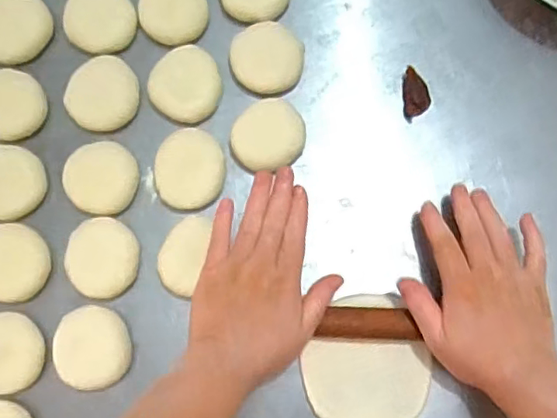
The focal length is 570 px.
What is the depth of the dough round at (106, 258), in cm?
50.0
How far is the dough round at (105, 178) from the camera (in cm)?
51.4
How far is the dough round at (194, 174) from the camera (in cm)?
51.7
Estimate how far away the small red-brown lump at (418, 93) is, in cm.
53.7
